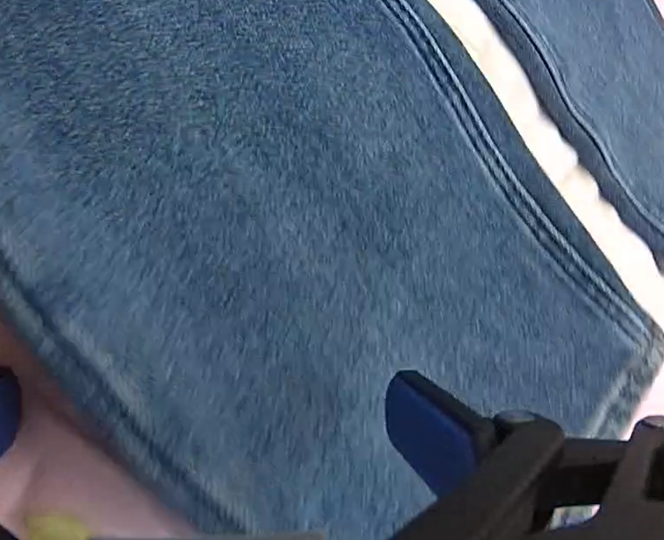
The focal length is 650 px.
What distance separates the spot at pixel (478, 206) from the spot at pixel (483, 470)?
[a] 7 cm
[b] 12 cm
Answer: b
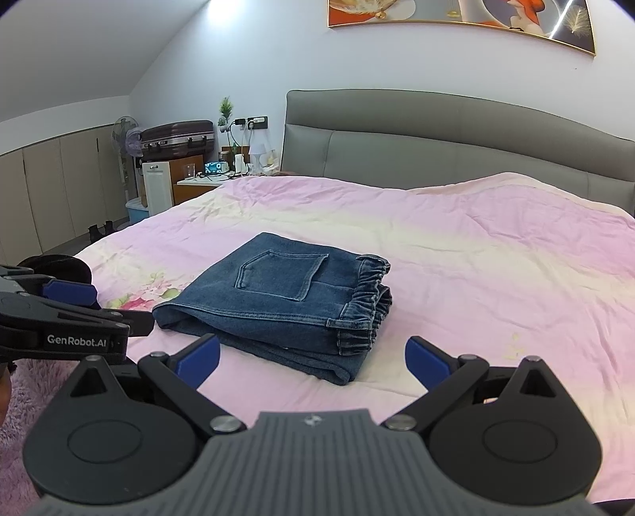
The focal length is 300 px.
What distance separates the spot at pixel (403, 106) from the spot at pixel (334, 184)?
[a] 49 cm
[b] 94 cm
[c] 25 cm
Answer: a
